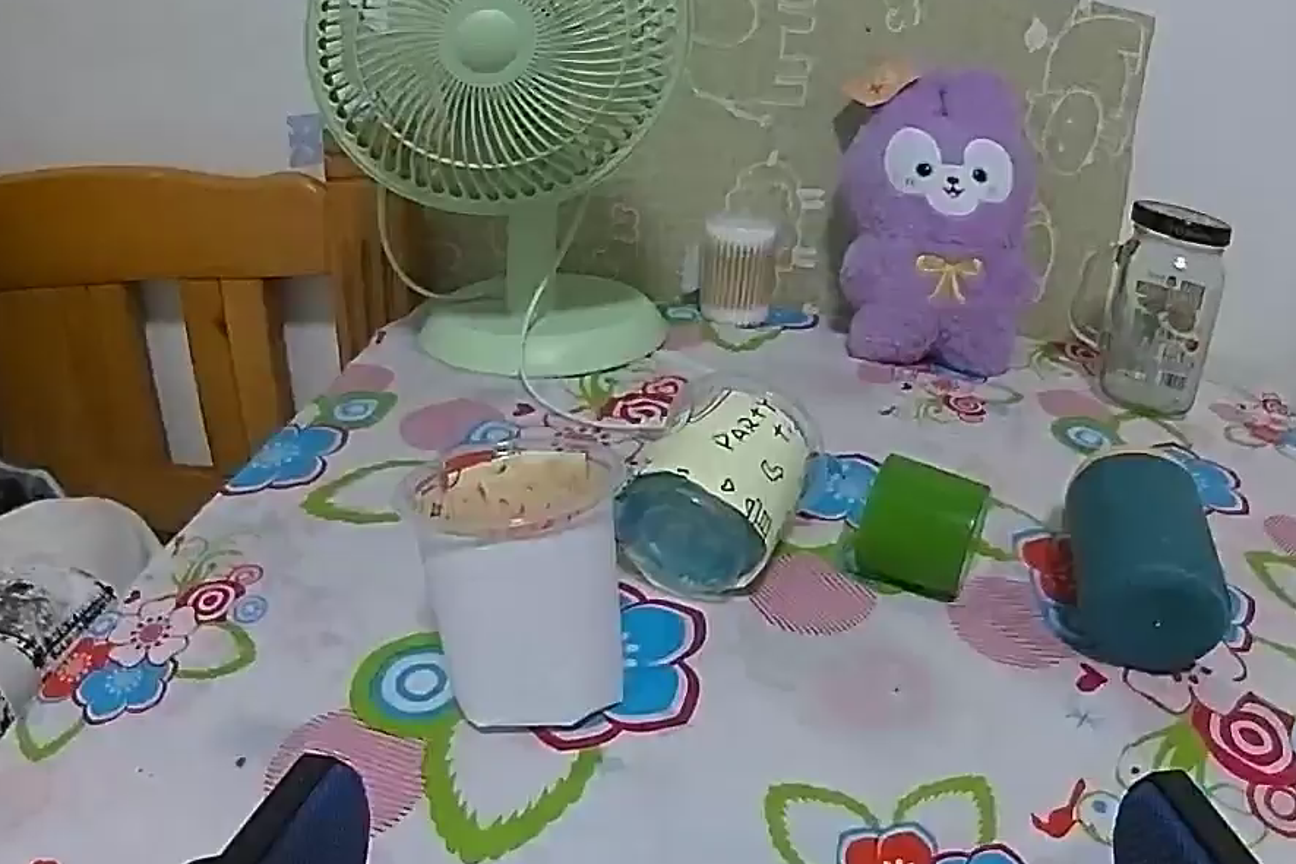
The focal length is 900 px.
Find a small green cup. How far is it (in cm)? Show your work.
Pixel: (920, 527)
Endpoints: (892, 588), (933, 466)
Size in the image = √((933 − 892)² + (588 − 466)²) = 129 px
True size ≈ 5.4 cm
Depth = focal length × true size / size in the image = 900 × 5.4 / 129 = 37.7 cm
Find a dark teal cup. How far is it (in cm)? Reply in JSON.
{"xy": [1144, 562], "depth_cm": 32.2}
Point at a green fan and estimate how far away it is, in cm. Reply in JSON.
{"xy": [506, 101], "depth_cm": 43.8}
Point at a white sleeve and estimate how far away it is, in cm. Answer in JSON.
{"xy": [522, 581], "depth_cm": 26.6}
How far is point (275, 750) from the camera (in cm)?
27.1
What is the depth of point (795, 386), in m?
0.57
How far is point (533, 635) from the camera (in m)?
0.28
